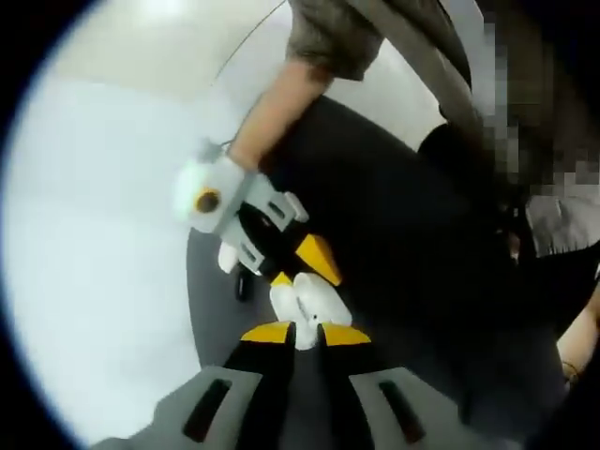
(1) Where along the depth axis is the surface at column 373, row 232, counting from the camera? (Unit: cm) Roughly is fine. Answer in a sentence.
Solution: Relative to the camera, the surface at column 373, row 232 sits at a depth of 16 centimeters.
(2) Check if the surface at column 338, row 123 is closer to camera than the white charging case.
Solution: No.
